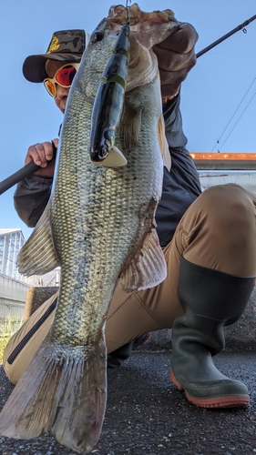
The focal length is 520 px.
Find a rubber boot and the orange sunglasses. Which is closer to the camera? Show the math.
Rubber boot: pixel (207, 334), depth ≈ 128.7 cm
Orange sunglasses: pixel (61, 78), depth ≈ 166.0 cm
Compare the depths: 128.7 < 166.0
Answer: rubber boot
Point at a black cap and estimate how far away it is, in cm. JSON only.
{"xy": [56, 52], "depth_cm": 168.3}
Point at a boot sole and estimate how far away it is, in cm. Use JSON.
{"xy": [215, 399], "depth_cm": 117.8}
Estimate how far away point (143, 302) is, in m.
1.460
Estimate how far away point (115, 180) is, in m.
1.094
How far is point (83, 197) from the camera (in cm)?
110.2
